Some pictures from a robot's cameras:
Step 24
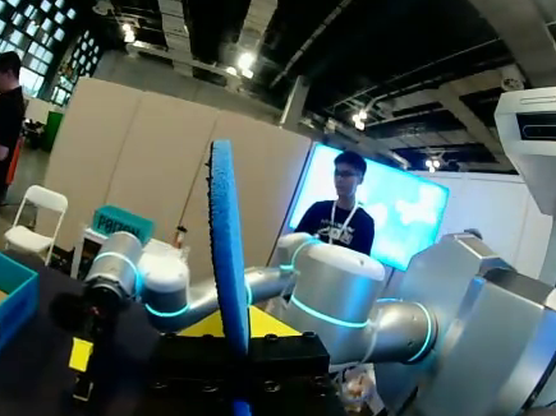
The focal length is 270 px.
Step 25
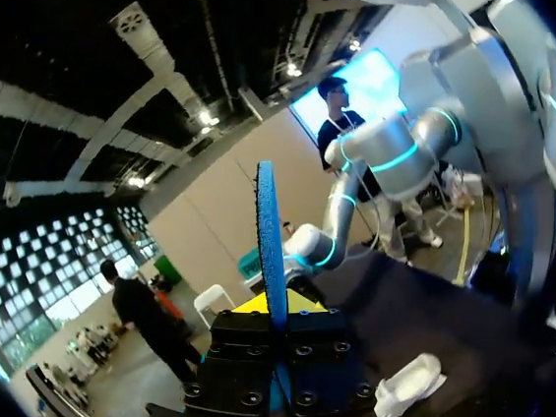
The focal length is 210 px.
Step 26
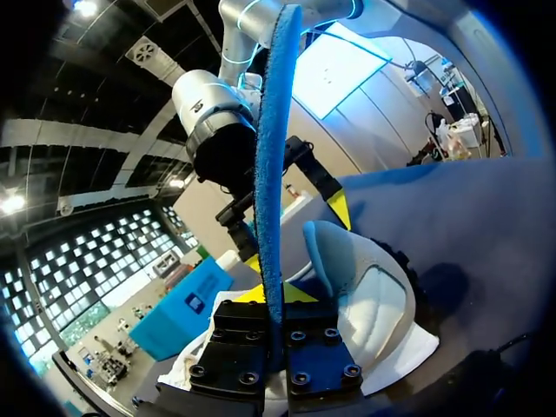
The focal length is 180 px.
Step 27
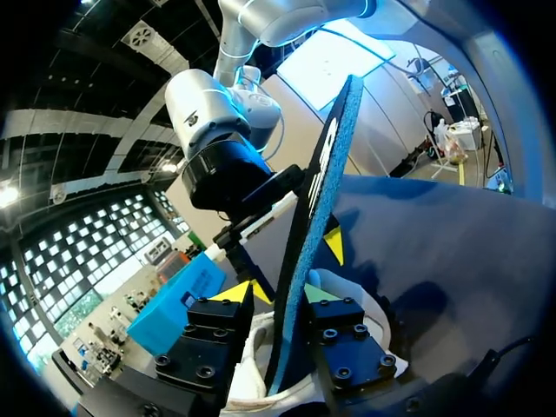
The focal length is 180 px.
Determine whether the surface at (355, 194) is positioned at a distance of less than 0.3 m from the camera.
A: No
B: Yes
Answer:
A: No
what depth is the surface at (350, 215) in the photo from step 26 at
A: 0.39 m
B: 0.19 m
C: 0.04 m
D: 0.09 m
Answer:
A: 0.39 m
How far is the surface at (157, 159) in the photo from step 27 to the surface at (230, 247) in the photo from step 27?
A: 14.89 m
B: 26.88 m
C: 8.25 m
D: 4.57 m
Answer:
C: 8.25 m
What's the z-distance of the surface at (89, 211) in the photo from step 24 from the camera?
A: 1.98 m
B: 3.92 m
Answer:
A: 1.98 m
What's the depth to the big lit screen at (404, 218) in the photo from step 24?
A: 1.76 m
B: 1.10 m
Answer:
A: 1.76 m
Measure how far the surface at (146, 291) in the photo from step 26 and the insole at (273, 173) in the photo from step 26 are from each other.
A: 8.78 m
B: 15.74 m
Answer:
A: 8.78 m
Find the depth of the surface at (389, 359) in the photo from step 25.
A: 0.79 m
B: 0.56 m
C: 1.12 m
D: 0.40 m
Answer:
D: 0.40 m
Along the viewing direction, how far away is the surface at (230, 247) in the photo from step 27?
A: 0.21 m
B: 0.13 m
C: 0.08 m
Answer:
A: 0.21 m
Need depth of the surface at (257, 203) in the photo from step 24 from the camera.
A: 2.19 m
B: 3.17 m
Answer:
A: 2.19 m
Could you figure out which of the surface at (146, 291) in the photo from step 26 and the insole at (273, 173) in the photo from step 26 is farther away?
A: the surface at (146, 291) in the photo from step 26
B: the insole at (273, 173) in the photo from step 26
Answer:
A: the surface at (146, 291) in the photo from step 26
